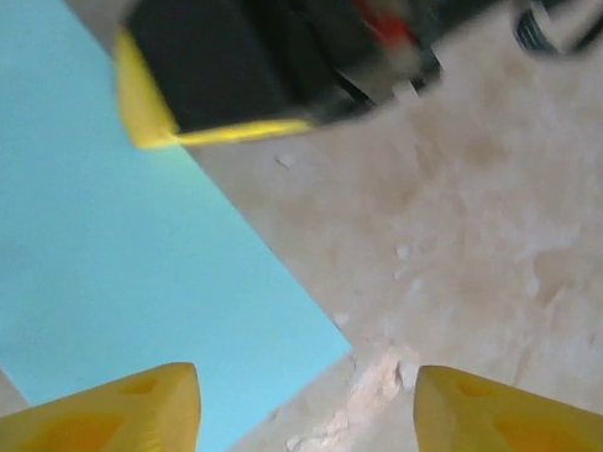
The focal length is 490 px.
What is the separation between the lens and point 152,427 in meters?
0.070

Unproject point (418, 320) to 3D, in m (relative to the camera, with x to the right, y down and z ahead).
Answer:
(0.057, 0.046, 0.238)

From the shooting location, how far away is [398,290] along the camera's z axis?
0.237m

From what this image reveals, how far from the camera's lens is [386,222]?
0.798ft

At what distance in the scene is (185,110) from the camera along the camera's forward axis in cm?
13.2

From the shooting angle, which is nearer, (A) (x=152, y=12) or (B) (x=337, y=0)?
(B) (x=337, y=0)

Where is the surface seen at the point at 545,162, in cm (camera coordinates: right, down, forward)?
(14.9, -3.9, 29.4)

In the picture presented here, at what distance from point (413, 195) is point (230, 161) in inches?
3.82

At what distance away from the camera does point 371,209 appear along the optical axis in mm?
242

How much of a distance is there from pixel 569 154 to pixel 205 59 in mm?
262

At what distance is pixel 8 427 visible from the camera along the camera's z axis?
0.224ft

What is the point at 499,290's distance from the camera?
25.9 cm

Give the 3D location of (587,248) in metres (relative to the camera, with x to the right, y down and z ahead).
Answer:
(0.172, 0.014, 0.290)

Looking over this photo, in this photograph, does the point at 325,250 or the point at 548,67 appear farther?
the point at 548,67

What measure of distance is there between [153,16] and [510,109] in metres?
0.235

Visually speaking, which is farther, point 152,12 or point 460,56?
point 460,56

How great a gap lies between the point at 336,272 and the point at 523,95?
0.578 ft

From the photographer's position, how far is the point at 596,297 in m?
0.284

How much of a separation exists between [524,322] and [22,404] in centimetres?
23.6

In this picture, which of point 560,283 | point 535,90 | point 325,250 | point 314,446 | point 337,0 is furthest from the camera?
point 535,90

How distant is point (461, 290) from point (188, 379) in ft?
0.632

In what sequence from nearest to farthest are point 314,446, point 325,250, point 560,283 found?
point 314,446, point 325,250, point 560,283

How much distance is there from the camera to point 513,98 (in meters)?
0.297
